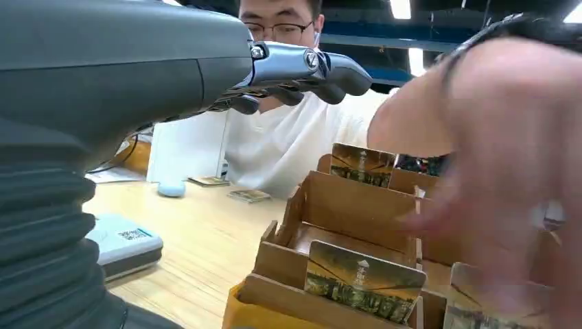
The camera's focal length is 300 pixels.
Distance of the spot at column 220, row 298 from the lens? (in centimetres)
About 25.6 cm
